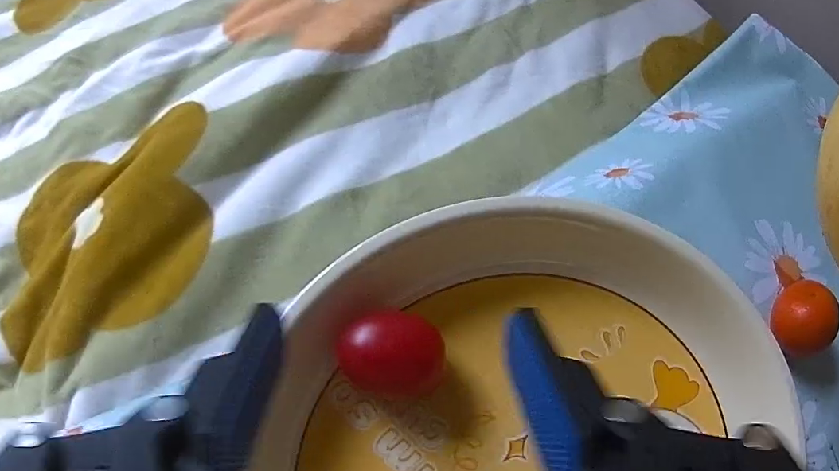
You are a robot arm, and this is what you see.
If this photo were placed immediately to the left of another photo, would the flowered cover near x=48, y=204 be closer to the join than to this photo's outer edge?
no
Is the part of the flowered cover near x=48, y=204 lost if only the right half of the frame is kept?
yes
